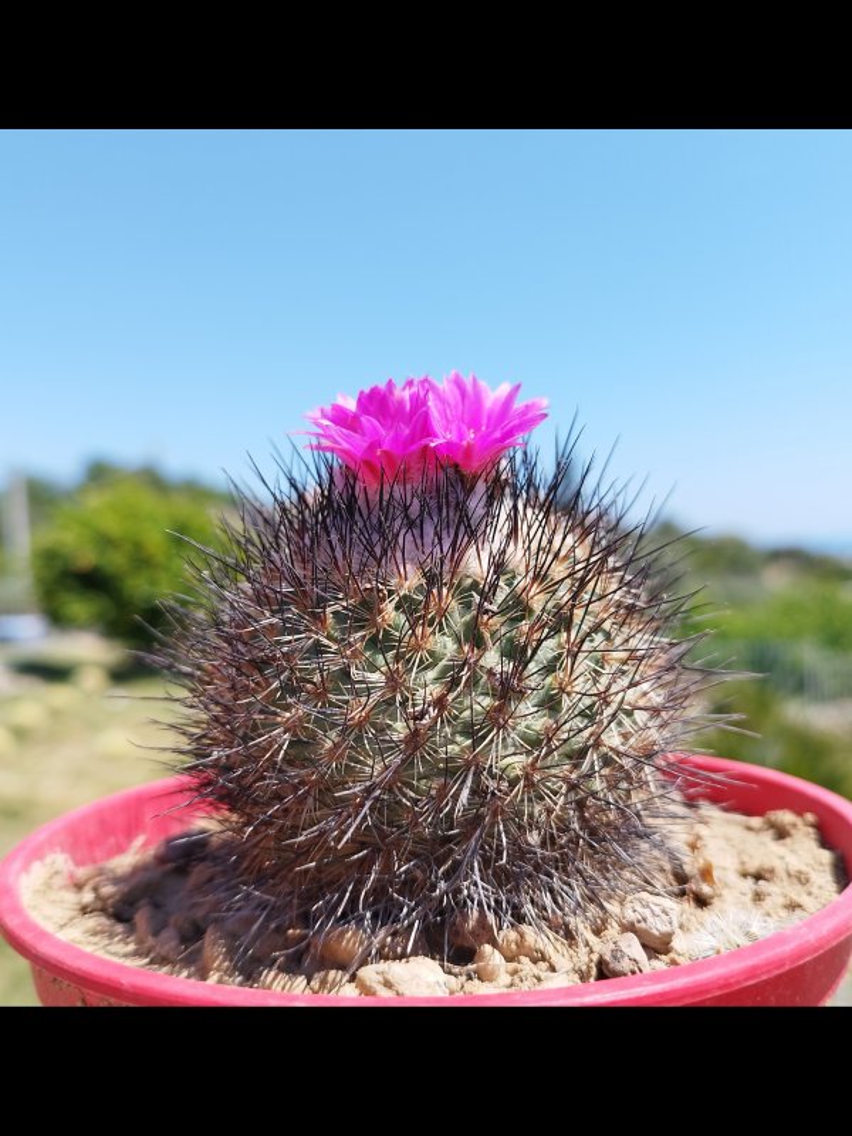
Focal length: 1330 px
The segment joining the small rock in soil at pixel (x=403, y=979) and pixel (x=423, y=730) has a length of 4.0 centimetres.
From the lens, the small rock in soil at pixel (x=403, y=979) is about 21.7 centimetres away.
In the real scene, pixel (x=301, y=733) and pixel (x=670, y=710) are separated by 7.0 centimetres, point to point.
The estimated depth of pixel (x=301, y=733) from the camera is 22.6 centimetres.
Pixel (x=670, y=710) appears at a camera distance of 24.8 centimetres.
